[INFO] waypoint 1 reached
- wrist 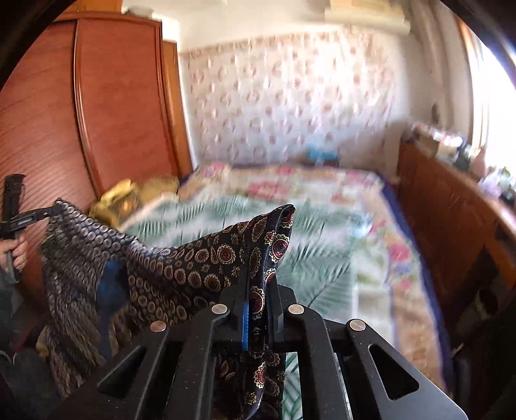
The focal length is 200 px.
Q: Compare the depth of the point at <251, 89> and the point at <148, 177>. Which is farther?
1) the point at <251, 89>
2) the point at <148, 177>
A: 1)
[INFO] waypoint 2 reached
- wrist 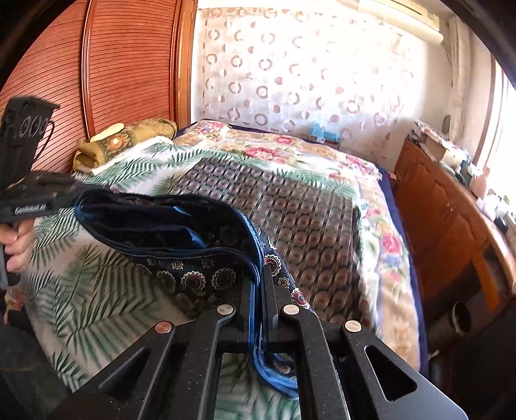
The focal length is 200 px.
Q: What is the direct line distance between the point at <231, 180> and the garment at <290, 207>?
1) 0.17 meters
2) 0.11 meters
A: 2)
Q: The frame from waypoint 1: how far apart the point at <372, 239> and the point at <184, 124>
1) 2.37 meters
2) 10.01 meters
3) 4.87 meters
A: 1)
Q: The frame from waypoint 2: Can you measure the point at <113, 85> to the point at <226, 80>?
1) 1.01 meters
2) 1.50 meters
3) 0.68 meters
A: 2)
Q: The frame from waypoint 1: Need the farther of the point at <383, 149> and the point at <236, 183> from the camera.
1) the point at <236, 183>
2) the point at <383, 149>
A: 2)
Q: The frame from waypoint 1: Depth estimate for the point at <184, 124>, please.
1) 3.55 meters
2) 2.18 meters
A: 2)
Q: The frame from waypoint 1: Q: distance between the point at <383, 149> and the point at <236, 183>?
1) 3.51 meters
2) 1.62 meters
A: 2)
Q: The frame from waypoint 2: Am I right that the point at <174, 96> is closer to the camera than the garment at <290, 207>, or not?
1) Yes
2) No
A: 2)
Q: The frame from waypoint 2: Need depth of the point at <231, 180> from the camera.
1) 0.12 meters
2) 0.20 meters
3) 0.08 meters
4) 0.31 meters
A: 4)
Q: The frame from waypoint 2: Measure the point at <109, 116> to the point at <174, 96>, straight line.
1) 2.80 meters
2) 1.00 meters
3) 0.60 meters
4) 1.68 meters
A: 3)
